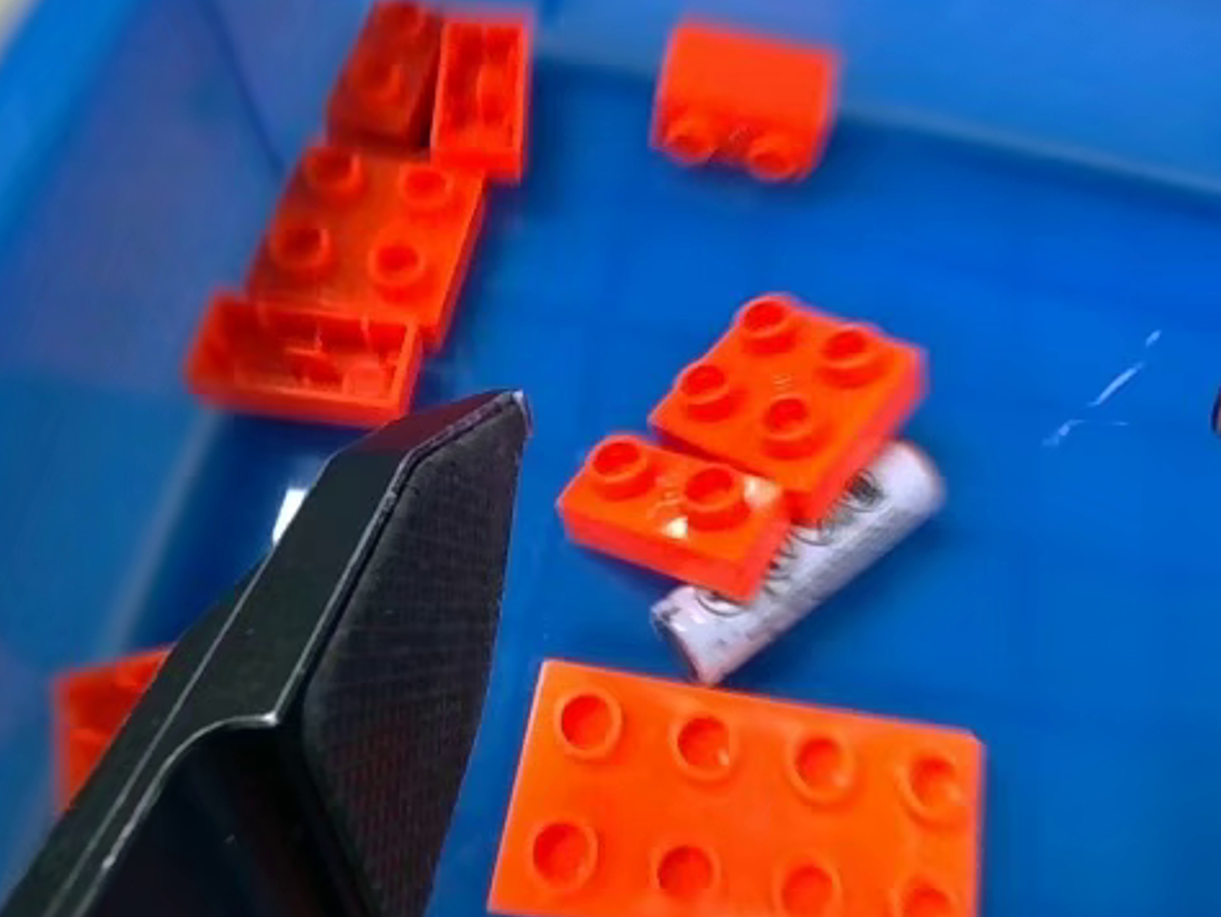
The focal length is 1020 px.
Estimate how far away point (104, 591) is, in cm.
14.0
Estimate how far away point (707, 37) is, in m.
0.194
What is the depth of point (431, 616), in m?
0.073
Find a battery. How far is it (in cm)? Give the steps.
Location: (799, 560)
Opposite edges: (679, 647), (936, 472)
Size in pixels = √((936 − 679)² + (647 − 472)²) = 311 px
Real size ≈ 5.0 cm
Distance = focal length × real size ÷ size in pixels = 1020 × 5.0 ÷ 311 = 16.4 cm
